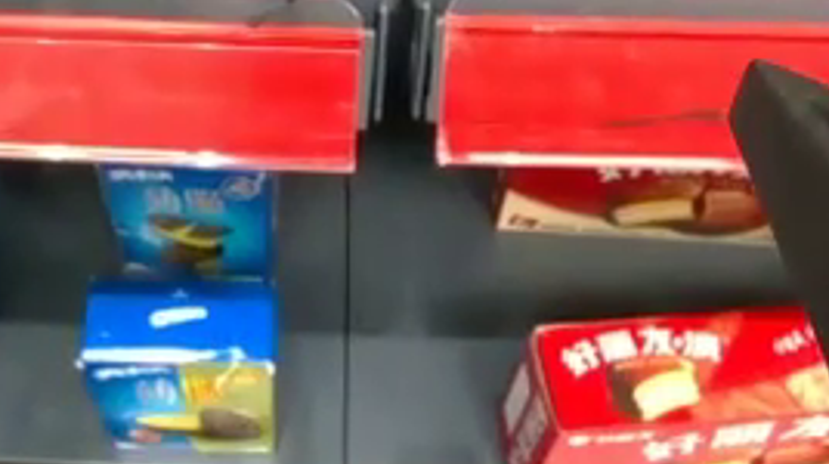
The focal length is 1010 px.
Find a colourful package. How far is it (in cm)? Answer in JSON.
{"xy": [177, 357], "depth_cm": 50.7}
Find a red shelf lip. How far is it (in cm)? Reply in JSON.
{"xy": [576, 91], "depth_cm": 27.0}
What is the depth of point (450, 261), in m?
0.67
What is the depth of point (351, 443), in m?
0.60
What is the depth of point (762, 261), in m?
0.66
